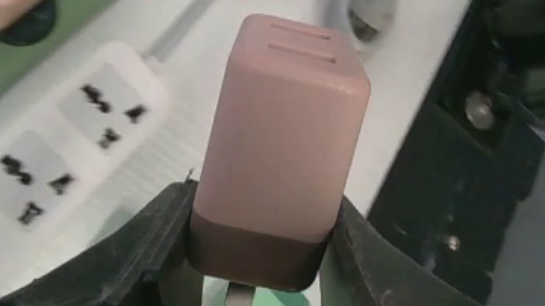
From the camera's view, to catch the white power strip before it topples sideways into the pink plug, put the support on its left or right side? right
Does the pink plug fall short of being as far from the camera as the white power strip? yes
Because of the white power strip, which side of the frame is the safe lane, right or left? right
